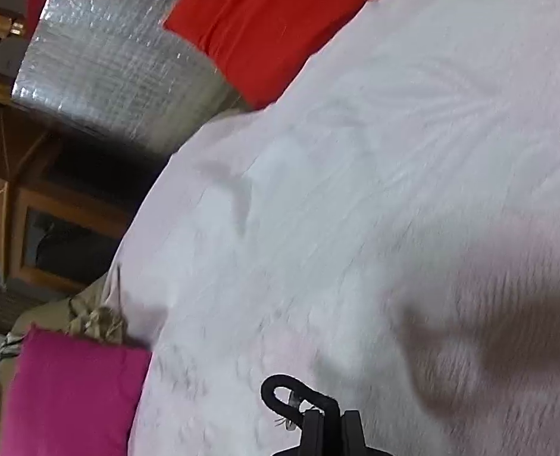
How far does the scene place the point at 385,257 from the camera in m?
0.186

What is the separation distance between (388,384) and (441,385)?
0.097 ft

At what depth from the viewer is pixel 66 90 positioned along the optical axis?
843 millimetres

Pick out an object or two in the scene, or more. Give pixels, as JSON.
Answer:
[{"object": "small clear charm", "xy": [296, 403]}]

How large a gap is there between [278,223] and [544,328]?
0.803ft

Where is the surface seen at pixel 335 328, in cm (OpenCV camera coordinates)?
(3.1, 5.6, 19.7)

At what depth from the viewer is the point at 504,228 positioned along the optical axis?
135mm

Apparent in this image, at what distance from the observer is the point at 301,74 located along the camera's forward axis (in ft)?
1.669

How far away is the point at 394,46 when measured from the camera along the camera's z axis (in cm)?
30.3

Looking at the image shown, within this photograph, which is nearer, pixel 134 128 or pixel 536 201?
pixel 536 201

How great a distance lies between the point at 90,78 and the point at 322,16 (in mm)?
633

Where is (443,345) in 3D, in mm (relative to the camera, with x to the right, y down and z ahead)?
(69, 48, 138)

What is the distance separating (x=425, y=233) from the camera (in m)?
0.172

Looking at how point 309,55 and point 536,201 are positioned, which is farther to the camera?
point 309,55

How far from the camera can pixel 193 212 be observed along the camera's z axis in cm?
53.0

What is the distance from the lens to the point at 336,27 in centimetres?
55.7

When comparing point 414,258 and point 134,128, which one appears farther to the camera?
point 134,128

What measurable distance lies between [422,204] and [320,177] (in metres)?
0.123
